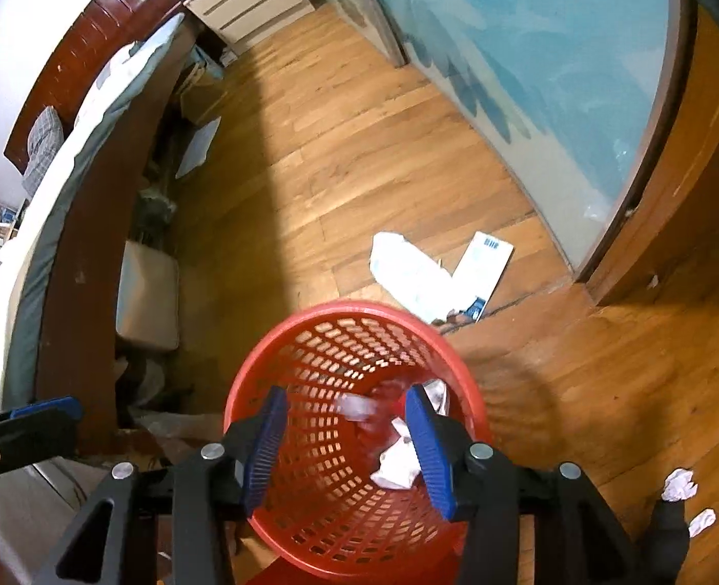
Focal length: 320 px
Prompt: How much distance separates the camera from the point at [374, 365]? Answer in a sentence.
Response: Seen from the camera, the point at [374, 365] lies at a depth of 45.6 centimeters.

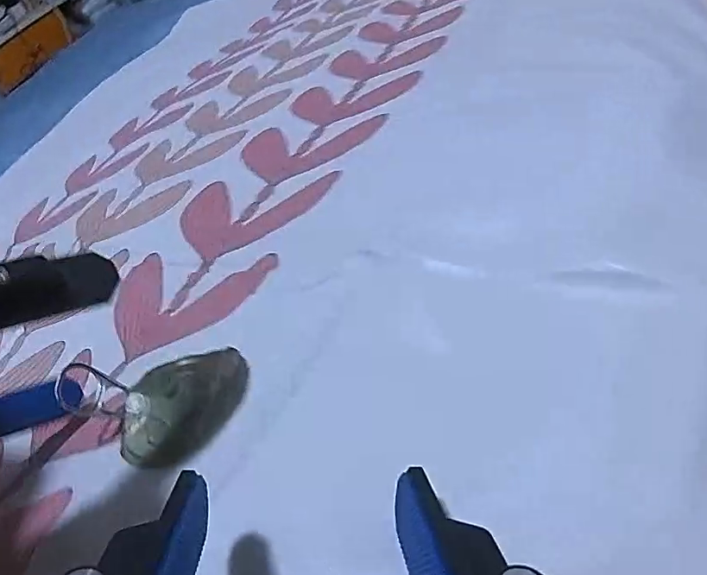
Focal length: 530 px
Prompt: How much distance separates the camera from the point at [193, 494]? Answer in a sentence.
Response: Seen from the camera, the point at [193, 494] lies at a depth of 10.6 centimeters.

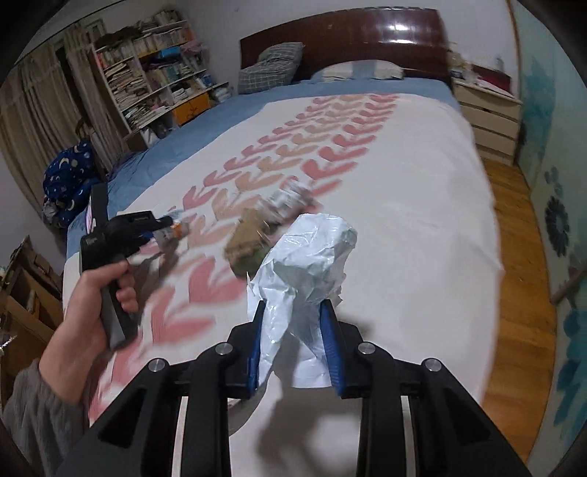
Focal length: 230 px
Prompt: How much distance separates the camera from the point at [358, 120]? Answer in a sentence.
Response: Seen from the camera, the point at [358, 120] lies at a depth of 54.1 centimeters.

